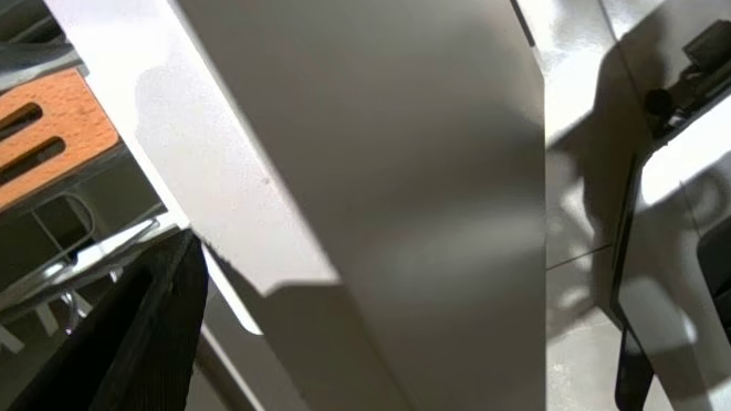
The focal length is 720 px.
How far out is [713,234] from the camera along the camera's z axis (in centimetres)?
63.0

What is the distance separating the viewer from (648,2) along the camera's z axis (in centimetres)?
82.0

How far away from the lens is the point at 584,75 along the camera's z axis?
0.861m

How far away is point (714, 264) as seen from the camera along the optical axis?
2.098 feet

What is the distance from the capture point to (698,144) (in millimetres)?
609

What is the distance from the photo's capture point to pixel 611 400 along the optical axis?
99.8 cm

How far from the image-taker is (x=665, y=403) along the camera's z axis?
760mm

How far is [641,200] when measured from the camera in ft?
2.088

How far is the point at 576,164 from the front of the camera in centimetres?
89.7
